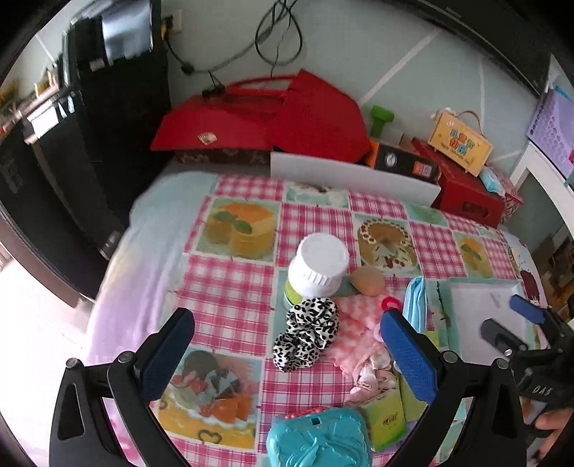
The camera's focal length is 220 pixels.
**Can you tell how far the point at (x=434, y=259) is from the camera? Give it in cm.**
Around 33.7cm

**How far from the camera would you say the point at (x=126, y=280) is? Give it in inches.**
Around 10.2in

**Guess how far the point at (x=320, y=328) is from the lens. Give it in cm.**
Around 21.8cm

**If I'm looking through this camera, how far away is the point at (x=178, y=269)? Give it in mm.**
Around 281mm

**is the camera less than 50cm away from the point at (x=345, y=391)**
Yes

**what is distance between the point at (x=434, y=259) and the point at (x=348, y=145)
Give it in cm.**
Around 27.3cm

